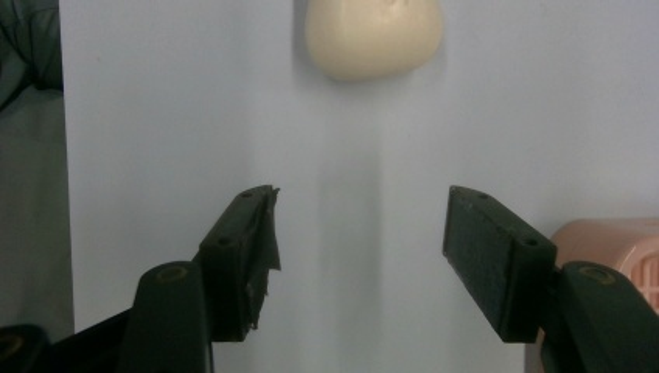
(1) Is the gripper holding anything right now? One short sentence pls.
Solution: No, the jaws are open with nothing between them.
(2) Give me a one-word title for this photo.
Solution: Gripper
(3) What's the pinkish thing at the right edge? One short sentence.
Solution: It looks like part of a pink plastic container or basket with slots in its side.
(4) Depth estimate for the surface at [325, 173], please.
Solution: About 14.6 centimeters.
(5) please estimate depth for the spot at pixel [373, 34]
Solution: About 11.9 centimeters.
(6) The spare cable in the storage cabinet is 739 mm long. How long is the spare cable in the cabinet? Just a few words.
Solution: 739 mm long
